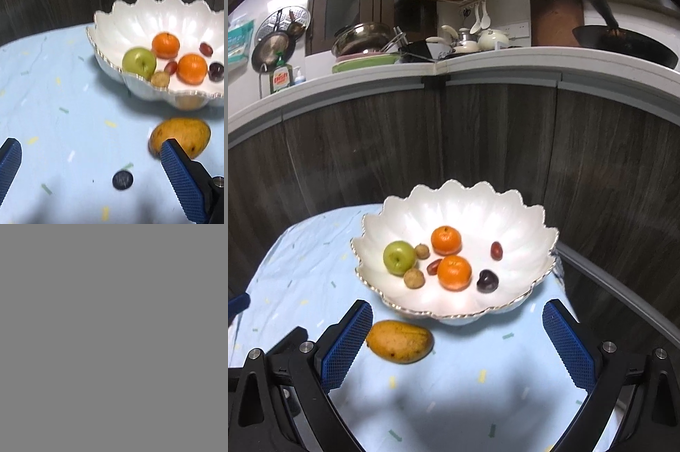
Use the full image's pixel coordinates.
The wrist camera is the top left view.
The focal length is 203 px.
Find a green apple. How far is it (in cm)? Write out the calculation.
Pixel: (139, 60)
Opposite edges: (123, 55), (156, 68)
Size in the image = sqrt((156 - 123)^2 + (68 - 55)^2) = 35 px
Actual size ≈ 4.8 cm
Distance from the camera = focal length * actual size / size in the image = 203 * 4.8 / 35 = 27.8 cm
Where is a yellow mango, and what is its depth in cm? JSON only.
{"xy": [183, 134], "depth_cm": 18.8}
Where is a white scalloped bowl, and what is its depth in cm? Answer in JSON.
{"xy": [162, 16], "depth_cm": 37.8}
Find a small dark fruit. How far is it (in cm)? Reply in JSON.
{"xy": [122, 180], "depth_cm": 18.6}
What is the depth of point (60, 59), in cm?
36.2
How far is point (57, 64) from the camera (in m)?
0.351
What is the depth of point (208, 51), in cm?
30.6
